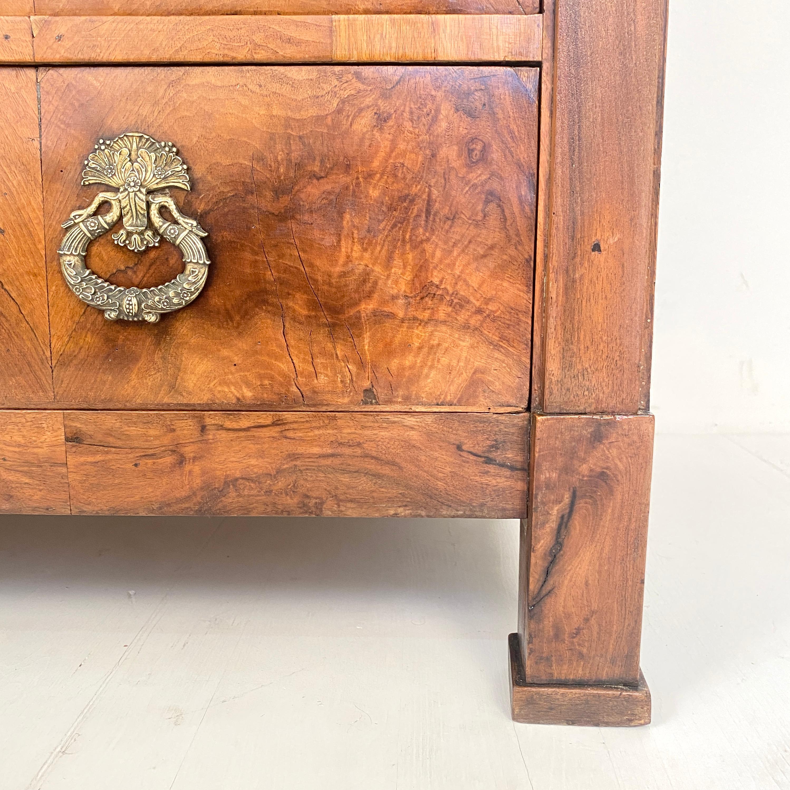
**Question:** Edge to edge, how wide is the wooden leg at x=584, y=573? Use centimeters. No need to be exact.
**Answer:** The wooden leg at x=584, y=573: about 7 cm.

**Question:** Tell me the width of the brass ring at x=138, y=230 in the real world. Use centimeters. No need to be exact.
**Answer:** Close to 8 cm.

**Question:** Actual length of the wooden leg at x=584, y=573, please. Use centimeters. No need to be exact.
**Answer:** I make the wooden leg at x=584, y=573 about 18 cm.

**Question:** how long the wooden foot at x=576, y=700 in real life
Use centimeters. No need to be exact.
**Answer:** close to 8 cm

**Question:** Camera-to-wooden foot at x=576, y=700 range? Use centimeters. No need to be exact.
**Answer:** 70 cm or so.

